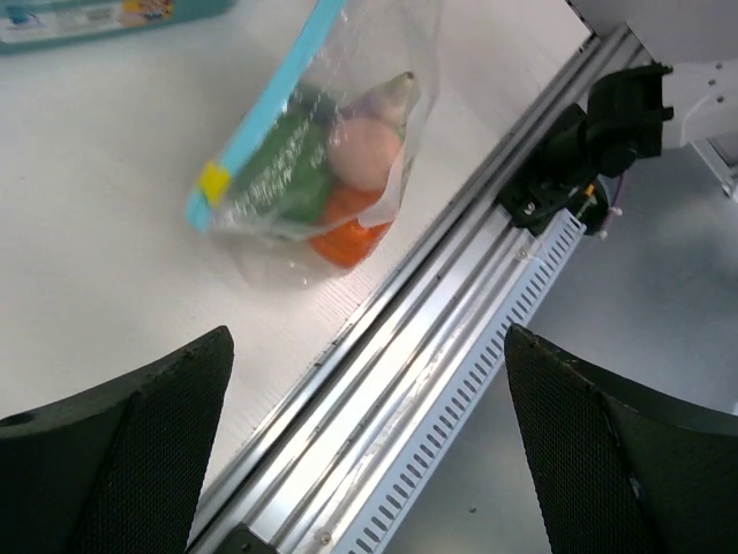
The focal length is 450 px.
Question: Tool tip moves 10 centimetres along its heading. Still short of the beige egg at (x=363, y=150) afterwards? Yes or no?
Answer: yes

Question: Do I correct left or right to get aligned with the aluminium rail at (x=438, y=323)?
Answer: right

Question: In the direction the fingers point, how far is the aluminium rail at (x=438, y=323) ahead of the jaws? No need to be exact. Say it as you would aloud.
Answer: seventeen centimetres

